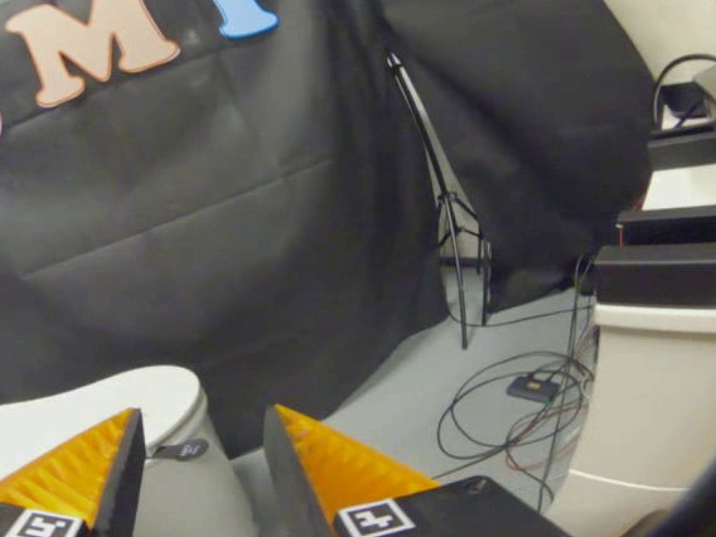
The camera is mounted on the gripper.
In this picture, how far from the camera is pixel <19, 30>?
approximately 20 inches

Does pixel <369, 293> appear deeper in the image than pixel <305, 212>?
yes

How much further from the lens than pixel <240, 54> is pixel <357, 356>?
approximately 10 inches

Which of the two, pixel <409, 375> or pixel <52, 353>, is further from the camera?
pixel <409, 375>

How far is pixel <19, 30> located from pixel <52, 353>?
approximately 34 inches

Could you tell me how far apart pixel <409, 375> and pixel <369, 293> really are?
approximately 10 inches

